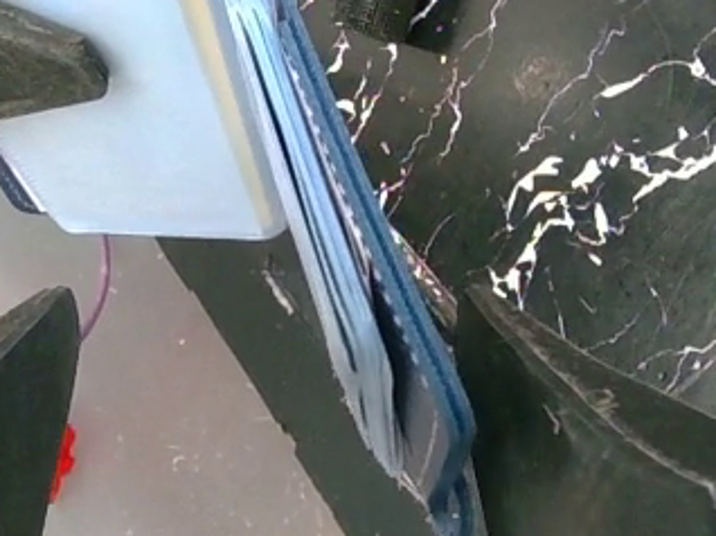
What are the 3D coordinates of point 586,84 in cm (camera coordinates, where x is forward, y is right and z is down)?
(38.0, 9.6, -7.8)

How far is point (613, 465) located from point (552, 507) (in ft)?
0.07

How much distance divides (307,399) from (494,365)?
1.226ft

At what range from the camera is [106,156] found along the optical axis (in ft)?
0.60

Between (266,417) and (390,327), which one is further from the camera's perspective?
(266,417)

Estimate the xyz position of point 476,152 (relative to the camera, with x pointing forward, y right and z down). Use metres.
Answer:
(0.417, 0.055, -0.055)

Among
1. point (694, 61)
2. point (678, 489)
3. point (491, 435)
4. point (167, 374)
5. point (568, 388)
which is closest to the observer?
point (678, 489)

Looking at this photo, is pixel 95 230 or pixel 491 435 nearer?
pixel 491 435

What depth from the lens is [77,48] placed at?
147 millimetres

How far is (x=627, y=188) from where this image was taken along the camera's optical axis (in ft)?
1.22

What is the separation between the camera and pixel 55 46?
14.5cm

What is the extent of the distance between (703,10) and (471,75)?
4.21 inches

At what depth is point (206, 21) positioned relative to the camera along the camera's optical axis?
140 millimetres

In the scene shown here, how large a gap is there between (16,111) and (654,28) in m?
0.28

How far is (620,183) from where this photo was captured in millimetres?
373

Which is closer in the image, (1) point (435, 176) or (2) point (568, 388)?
(2) point (568, 388)

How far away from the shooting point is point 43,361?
0.12m

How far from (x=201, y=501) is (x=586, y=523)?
1.619ft

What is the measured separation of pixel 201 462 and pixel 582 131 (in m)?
0.32

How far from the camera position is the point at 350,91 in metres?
0.47

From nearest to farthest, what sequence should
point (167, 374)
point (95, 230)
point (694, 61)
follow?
point (95, 230), point (694, 61), point (167, 374)

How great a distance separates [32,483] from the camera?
4.71 inches

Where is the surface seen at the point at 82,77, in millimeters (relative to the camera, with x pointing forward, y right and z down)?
(150, -49, -34)
